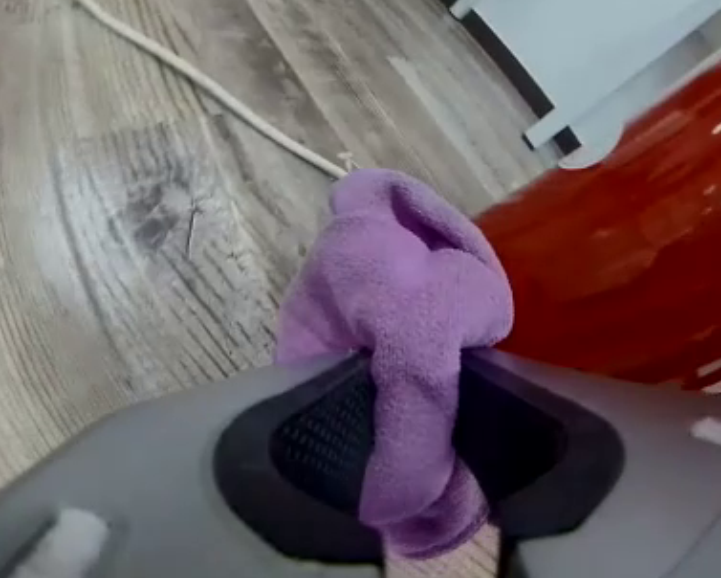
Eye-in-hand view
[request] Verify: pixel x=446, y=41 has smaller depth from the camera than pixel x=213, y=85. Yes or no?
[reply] no
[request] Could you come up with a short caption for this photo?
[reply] Gripper holding a soft bundle
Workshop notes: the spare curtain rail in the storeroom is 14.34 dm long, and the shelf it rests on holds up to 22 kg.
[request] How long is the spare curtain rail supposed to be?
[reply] The spare curtain rail is 14.34 dm long.
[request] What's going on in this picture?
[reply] A gray and black gripper holds a bunched purple cloth above a wood-grain floor, with a pale cord, a glossy red surface and a white object nearby.
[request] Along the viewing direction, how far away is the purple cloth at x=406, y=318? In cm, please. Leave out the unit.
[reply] 8.8
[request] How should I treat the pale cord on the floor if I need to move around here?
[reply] Step over it, don't tug it
